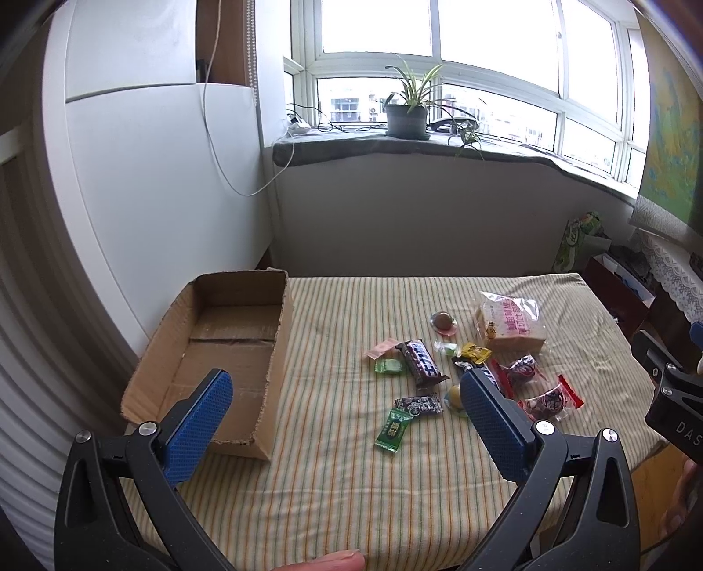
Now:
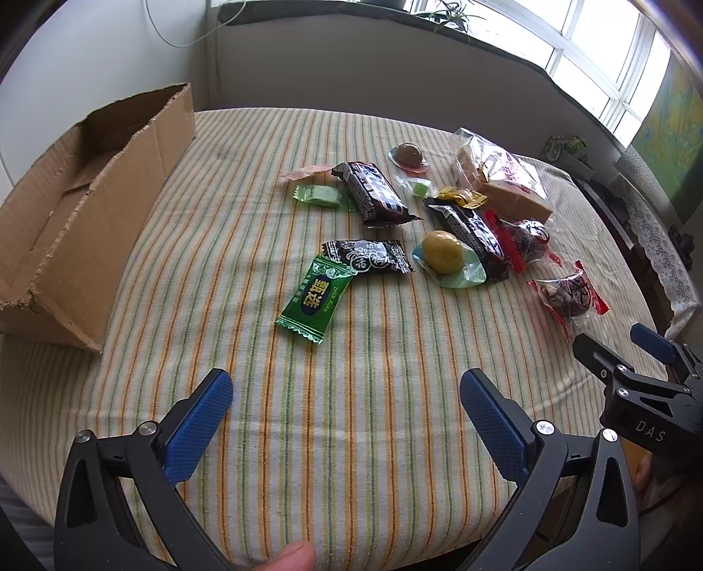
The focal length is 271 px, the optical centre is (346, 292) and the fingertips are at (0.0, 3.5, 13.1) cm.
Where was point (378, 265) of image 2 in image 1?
[424, 411]
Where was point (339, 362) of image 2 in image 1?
[405, 460]
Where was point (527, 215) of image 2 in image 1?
[525, 348]
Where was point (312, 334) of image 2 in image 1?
[392, 448]
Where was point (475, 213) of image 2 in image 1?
[484, 363]
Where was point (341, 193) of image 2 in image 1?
[402, 363]
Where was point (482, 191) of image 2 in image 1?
[489, 345]
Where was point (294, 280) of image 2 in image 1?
[381, 422]
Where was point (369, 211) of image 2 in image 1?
[418, 379]
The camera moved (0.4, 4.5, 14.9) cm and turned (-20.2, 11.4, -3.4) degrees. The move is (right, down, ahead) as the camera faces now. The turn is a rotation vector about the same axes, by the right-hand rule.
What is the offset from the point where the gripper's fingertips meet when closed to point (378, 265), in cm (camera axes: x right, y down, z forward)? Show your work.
In image 1: (424, 411)
Lens distortion: too large to triangulate
Depth ≈ 14.9 cm
Right of the camera = (x - centre x) · depth / focal length = (378 - 346) · 14.9 / 271 = 1.8 cm
Down from the camera = (y - centre y) · depth / focal length = (265 - 292) · 14.9 / 271 = -1.5 cm
From the fingertips = (right, down, depth) - fingertips = (1.8, -1.5, 14.9) - (0.0, 3.5, 13.1) = (1.8, -5.0, 1.8) cm
Would closing now pinch that exact spot? no
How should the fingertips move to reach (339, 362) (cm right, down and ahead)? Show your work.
In image 1: (405, 460)
Lens distortion: too large to triangulate
Depth ≈ 12.5 cm
Right of the camera = (x - centre x) · depth / focal length = (339 - 346) · 12.5 / 271 = -0.3 cm
Down from the camera = (y - centre y) · depth / focal length = (362 - 292) · 12.5 / 271 = 3.2 cm
From the fingertips = (right, down, depth) - fingertips = (-0.3, 3.2, 12.5) - (0.0, 3.5, 13.1) = (-0.3, -0.3, -0.6) cm
Would closing now pinch that exact spot? yes
